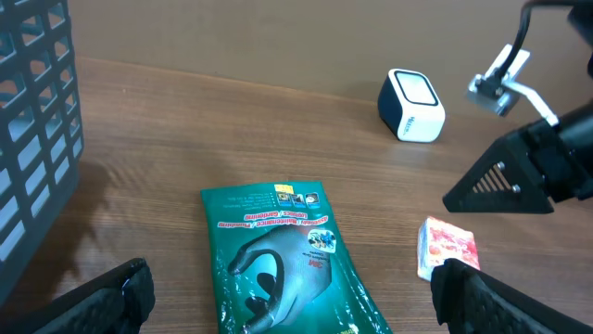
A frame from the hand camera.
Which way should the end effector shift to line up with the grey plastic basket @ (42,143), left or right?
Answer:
left
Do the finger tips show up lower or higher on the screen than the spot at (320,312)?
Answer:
higher
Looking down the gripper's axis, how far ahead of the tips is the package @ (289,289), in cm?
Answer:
10.7
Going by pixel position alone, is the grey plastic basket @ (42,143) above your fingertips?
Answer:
yes
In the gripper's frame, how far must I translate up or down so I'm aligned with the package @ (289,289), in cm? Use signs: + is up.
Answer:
-12.5
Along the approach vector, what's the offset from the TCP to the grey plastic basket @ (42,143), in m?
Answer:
0.144
